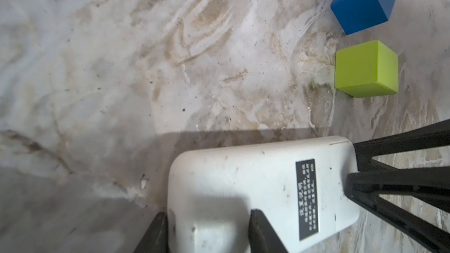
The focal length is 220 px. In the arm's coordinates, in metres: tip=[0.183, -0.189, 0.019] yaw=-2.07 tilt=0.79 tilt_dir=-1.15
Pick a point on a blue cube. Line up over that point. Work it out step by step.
Blue cube: at (362, 0)
Spot straight below the gripper: (206, 228)
Gap right in the picture ≈ 0.127 m
Gap up in the picture ≈ 0.127 m
Picture right, in the arm's axes = (cos(yaw), sin(yaw)) = (cos(-2.07), sin(-2.07)) = (-0.479, -0.878)
Picture up, in the arm's axes = (-sin(yaw), cos(yaw)) = (0.878, -0.479)
Move = gap right × picture right + gap up × picture up = 0.127 × (-0.479, -0.878) + 0.127 × (0.878, -0.479) = (0.051, -0.172) m
Target = tip + move = (0.183, -0.189) + (0.051, -0.172) = (0.234, -0.361) m
Distance to move = √(0.051² + (-0.172)²) = 0.179 m
Lined up before moving (within 0.02 m)? 0.179 ≥ 0.02, so no
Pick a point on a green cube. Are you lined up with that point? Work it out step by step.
Green cube: at (366, 67)
Spot straight below the gripper: (206, 228)
Gap right in the picture ≈ 0.123 m
Gap up in the picture ≈ 0.078 m
Picture right, in the arm's axes = (cos(yaw), sin(yaw)) = (cos(-2.07), sin(-2.07)) = (-0.479, -0.878)
Picture up, in the arm's axes = (-sin(yaw), cos(yaw)) = (0.878, -0.479)
Move = gap right × picture right + gap up × picture up = 0.123 × (-0.479, -0.878) + 0.078 × (0.878, -0.479) = (0.010, -0.145) m
Target = tip + move = (0.183, -0.189) + (0.010, -0.145) = (0.193, -0.334) m
Distance to move = √(0.010² + (-0.145)²) = 0.145 m
Lined up (within 0.02 m)? 0.145 ≥ 0.02, so no
